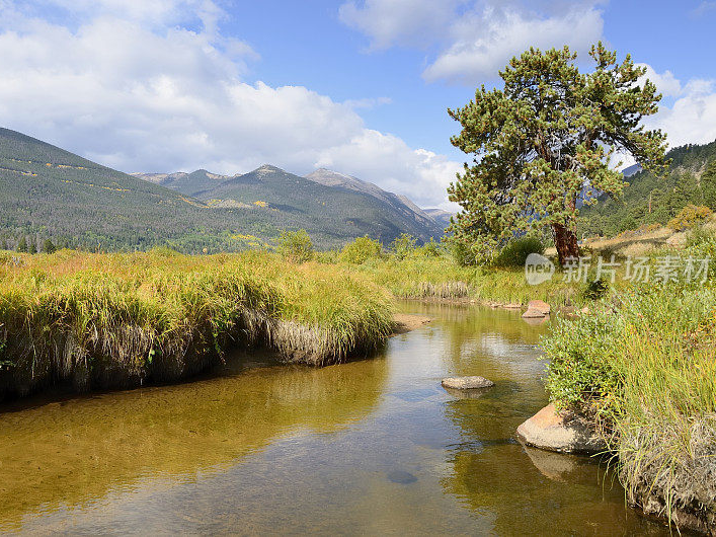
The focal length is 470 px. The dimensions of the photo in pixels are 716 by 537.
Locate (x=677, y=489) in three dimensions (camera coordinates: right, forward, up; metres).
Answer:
(3.43, 5.17, -2.38)

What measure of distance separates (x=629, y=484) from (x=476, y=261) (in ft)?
91.5

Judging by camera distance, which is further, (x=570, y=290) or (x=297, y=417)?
(x=570, y=290)

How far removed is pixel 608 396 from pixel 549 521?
1.73m

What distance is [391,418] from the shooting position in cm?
939

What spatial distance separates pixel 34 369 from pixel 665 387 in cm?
1088

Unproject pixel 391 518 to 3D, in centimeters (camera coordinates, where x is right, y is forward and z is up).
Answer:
(40, 566, -300)

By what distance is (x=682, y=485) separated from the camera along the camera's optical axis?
16.8 feet

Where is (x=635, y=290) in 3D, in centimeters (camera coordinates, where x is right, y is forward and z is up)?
(522, 901, -41)

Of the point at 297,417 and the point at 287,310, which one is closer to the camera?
the point at 297,417

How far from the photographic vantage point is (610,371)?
6677 mm

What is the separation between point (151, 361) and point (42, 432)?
108 inches

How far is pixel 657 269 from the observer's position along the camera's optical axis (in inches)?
677

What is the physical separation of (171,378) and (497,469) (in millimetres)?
7811

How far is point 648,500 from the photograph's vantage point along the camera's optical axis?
5.64m

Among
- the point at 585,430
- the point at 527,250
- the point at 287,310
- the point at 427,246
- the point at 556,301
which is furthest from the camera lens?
the point at 427,246

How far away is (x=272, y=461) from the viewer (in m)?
7.22

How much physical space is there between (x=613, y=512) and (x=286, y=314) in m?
9.35

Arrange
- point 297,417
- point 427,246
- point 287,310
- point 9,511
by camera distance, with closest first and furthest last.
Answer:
point 9,511 → point 297,417 → point 287,310 → point 427,246

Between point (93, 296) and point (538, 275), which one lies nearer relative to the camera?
point (93, 296)

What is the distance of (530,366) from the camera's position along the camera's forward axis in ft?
45.2

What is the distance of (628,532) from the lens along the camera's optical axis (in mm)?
5356

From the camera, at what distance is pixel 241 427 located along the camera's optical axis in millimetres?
8720
